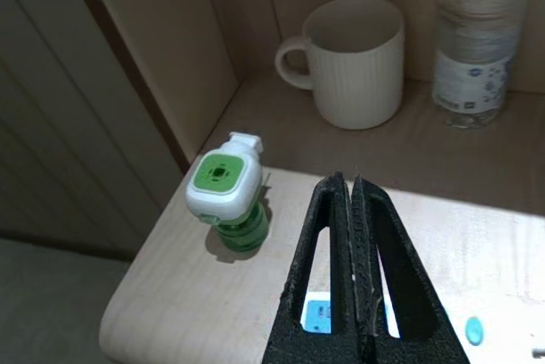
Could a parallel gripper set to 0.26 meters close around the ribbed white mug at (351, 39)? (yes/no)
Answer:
Yes
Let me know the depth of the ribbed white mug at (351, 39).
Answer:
0.448 meters
